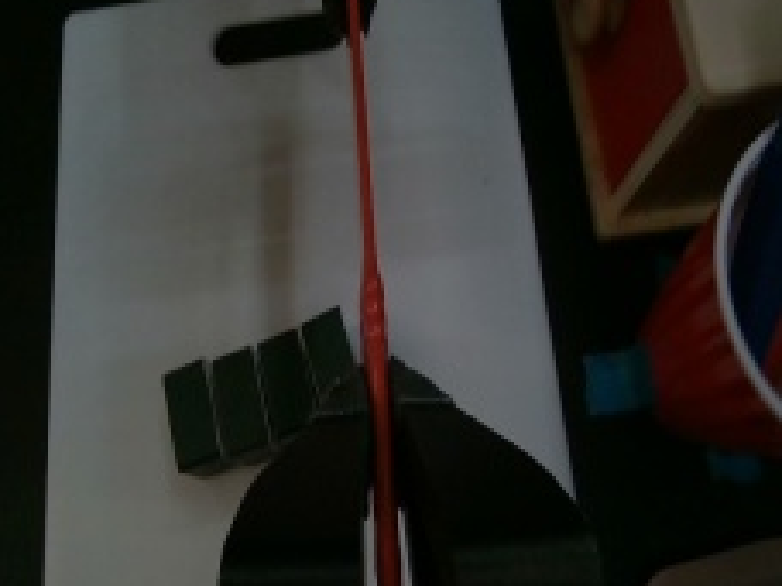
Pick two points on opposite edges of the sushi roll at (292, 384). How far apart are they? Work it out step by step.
Actual size ≈ 2.5 cm
Edge pixels: (261, 391), (311, 381)
Size in the image = √((311 − 261)² + (391 − 381)²) = 51 px
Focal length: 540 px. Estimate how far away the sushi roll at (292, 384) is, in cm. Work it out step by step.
Depth = focal length × actual size / size in the image = 540 × 2.5 / 51 = 26.5 cm
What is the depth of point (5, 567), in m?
0.293
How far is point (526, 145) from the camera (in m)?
0.319
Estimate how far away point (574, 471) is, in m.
0.276
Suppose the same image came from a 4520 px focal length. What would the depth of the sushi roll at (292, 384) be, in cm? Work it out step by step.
Depth = focal length × actual size / size in the image = 4520 × 2.5 / 51 = 221.6 cm
